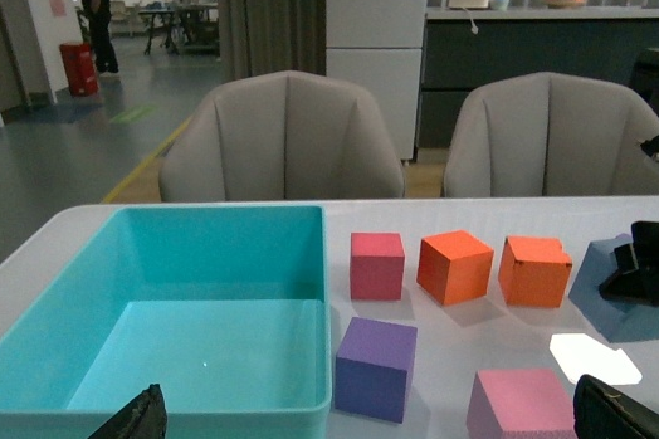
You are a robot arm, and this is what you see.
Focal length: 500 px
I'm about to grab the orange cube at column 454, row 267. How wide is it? Around 7.8 cm, I'd say.
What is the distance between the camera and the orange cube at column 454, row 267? Maybe 54.3 cm.
